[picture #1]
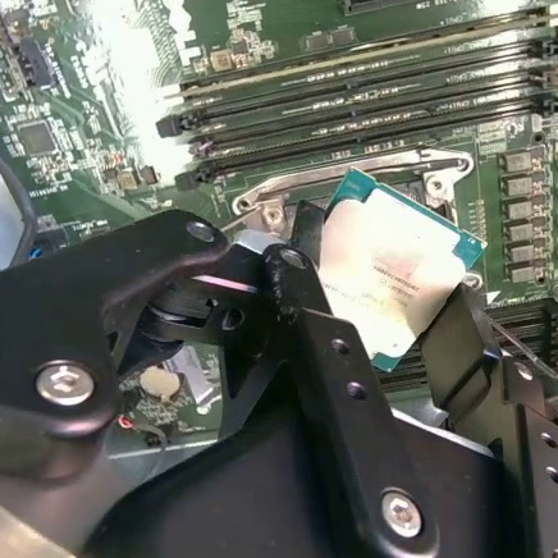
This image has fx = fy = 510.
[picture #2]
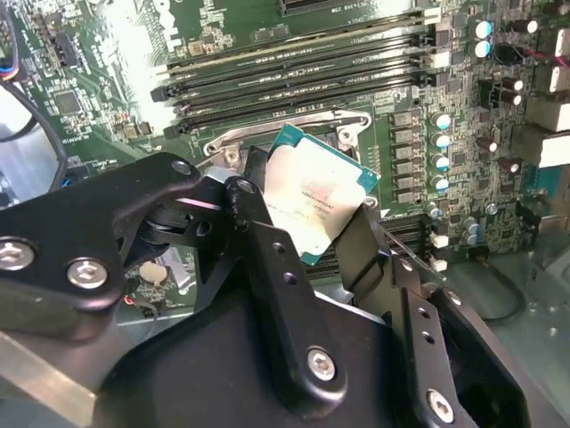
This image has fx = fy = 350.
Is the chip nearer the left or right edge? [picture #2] left
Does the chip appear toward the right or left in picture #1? left
